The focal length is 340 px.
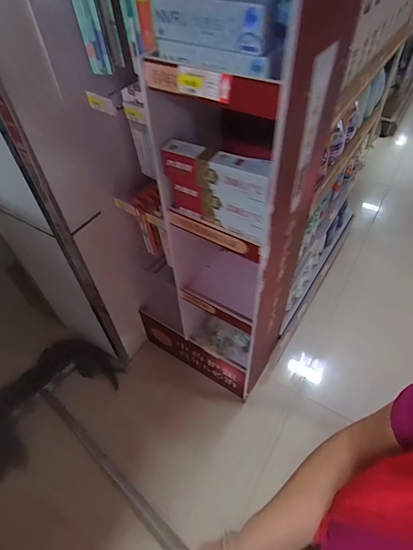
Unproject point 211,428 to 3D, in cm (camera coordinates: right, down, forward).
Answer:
(2.0, 60.5, 132.8)

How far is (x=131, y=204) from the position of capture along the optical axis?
3.211 ft

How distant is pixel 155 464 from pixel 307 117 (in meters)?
1.268

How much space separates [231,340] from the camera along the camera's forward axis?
46.52 inches

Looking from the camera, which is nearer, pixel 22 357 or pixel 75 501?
pixel 75 501

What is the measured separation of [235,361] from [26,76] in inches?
38.97

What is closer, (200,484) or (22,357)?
(200,484)

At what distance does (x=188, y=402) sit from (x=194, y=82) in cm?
117.1

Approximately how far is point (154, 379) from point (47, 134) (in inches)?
38.70

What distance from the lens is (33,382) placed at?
1425 mm

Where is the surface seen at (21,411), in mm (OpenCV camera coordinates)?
(-751, 555, 1363)

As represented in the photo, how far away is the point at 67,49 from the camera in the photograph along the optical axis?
2.177 feet

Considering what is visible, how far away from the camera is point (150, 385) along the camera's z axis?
1.381 meters

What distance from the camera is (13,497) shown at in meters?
1.123

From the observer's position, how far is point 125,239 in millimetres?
1082

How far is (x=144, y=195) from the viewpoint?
3.256ft

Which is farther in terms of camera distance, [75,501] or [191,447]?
[191,447]

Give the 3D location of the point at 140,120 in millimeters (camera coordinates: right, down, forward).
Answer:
(-136, -316, 688)

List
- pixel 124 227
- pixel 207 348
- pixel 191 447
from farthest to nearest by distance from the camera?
pixel 191 447, pixel 207 348, pixel 124 227

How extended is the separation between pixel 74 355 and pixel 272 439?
0.905 m

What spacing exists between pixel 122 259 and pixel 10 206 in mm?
355

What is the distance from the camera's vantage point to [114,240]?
3.514ft

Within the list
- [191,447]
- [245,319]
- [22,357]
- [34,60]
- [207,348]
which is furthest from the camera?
[22,357]
